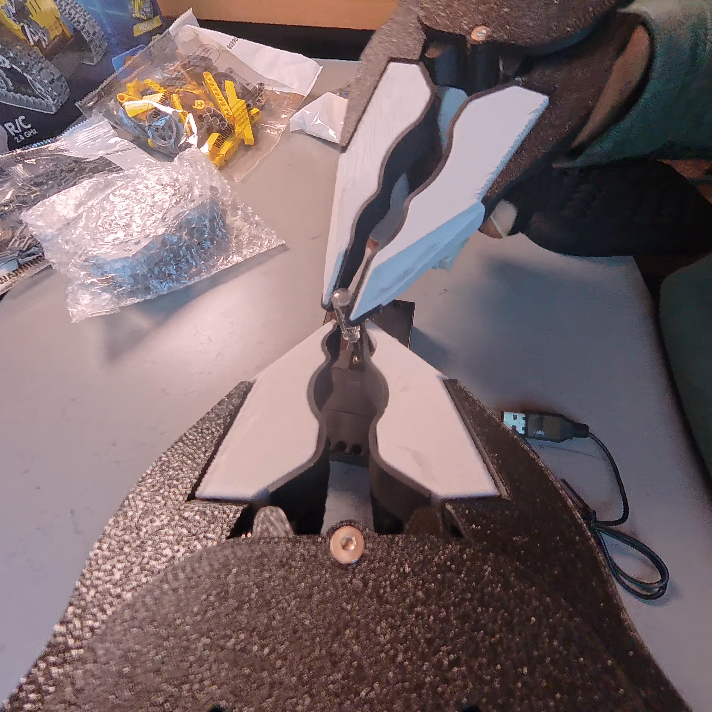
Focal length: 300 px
Depth comparison of point (460,217) and point (566,217): the farther is point (566,217).
Depth comparison of point (135,79) and point (392,41): the farther is point (135,79).
Depth comparison of point (681,401) and point (381,158): the farther is point (681,401).
Point (460,217) and point (688,270) sit about 8.6in from each other.
